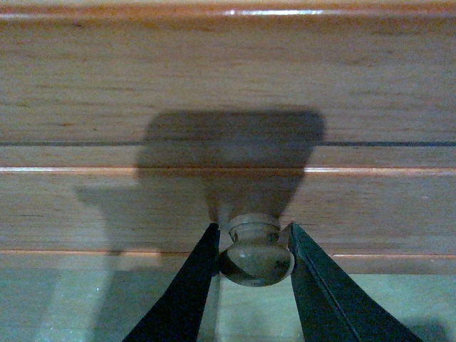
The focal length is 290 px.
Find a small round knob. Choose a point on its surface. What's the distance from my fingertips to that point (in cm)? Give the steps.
Where the fingertips would meet: at (252, 235), depth ≈ 10.2 cm
Small round knob: at (256, 257), depth ≈ 8.3 cm
Forward = object depth - fingertip depth = 8.3 - 10.2 = -1.9 cm
Right of the fingertips ≈ -0.1 cm
Down from the fingertips ≈ 0.3 cm
Distance = √(forward² + right² + down²) = √((-1.9)² + (-0.1)² + 0.3²) = 1.9 cm
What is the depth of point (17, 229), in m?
0.106
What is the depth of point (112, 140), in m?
0.065
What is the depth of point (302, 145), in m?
0.066
